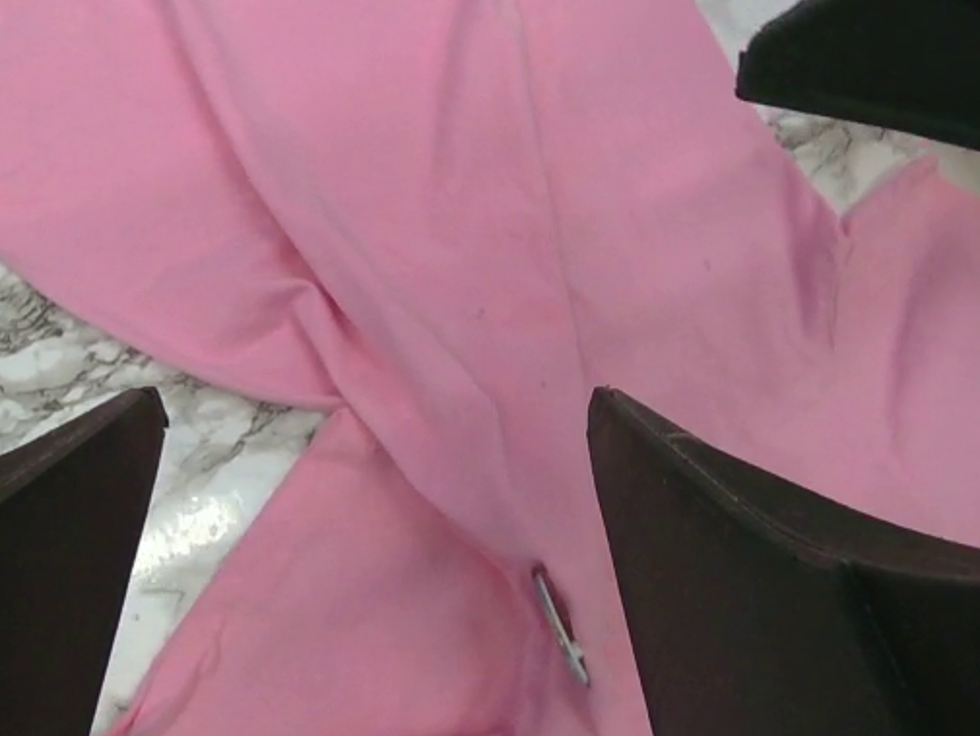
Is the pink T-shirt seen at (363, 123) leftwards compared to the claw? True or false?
True.
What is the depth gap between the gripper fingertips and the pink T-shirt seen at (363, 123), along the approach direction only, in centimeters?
About 24.4 centimeters.
